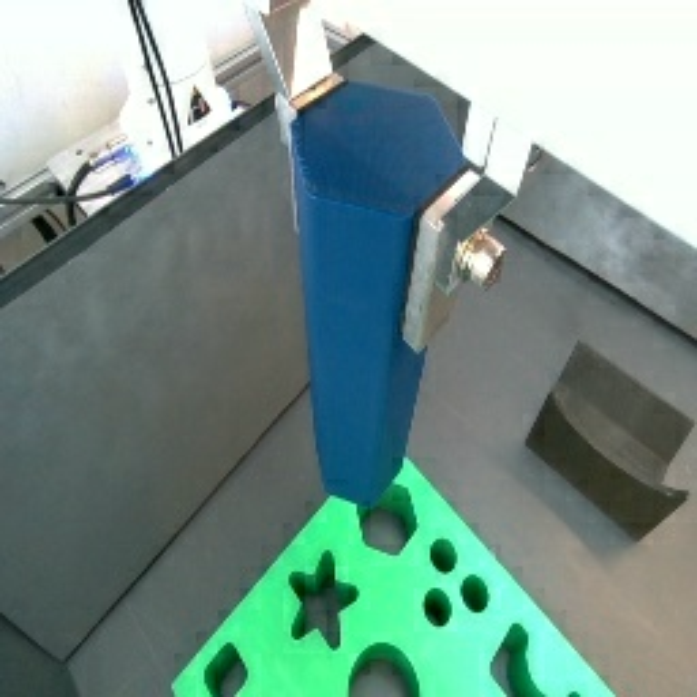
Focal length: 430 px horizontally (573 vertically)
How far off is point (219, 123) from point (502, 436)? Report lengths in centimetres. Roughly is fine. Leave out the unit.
48

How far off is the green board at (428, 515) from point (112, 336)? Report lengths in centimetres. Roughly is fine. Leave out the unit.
30

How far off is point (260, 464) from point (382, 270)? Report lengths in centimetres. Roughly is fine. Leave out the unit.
36

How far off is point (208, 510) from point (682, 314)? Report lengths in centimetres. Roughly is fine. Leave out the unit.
57

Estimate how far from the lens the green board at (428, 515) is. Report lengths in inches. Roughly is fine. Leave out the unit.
14

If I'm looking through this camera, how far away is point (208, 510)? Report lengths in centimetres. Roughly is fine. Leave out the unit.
42

